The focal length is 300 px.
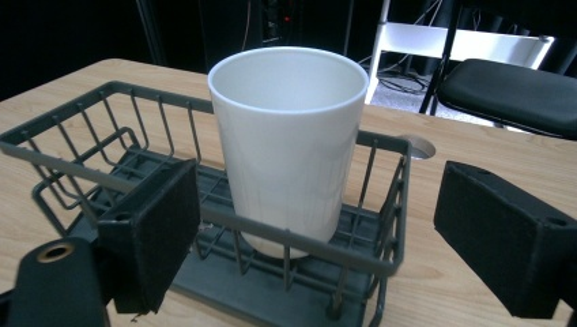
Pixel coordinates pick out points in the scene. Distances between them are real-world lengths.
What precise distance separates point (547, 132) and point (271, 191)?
0.880 meters

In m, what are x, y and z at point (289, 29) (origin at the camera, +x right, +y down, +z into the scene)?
(0.008, -0.857, 1.891)

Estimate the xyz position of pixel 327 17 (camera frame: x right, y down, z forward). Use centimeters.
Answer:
(20.4, -76.0, 153.3)

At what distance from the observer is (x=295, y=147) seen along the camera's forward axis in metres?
0.117

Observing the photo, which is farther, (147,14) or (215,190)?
(147,14)

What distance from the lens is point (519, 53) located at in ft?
4.589

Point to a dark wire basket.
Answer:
(82,146)

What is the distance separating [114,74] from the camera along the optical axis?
0.495 metres

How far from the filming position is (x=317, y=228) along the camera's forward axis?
0.511 feet

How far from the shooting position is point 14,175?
0.978 ft

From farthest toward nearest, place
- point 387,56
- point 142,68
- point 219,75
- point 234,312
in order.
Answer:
point 387,56 > point 142,68 > point 234,312 > point 219,75

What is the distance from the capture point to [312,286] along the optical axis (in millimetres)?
189

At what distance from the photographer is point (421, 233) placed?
9.88 inches

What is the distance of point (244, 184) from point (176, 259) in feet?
0.209

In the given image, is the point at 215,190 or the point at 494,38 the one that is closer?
the point at 215,190

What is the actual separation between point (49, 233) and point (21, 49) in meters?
1.123

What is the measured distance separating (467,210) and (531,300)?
2.4 centimetres

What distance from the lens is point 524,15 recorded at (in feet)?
2.323
